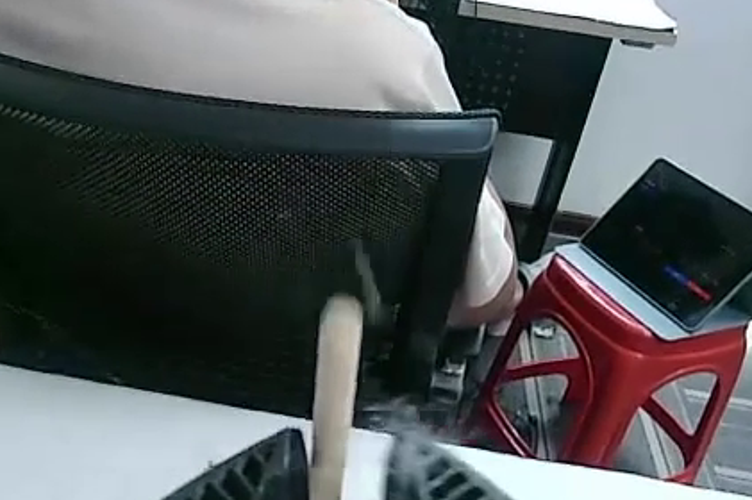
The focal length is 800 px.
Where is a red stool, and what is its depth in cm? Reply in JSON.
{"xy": [617, 374], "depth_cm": 124.4}
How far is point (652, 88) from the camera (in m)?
2.106
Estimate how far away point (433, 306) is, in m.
0.662
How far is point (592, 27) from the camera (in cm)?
157.2
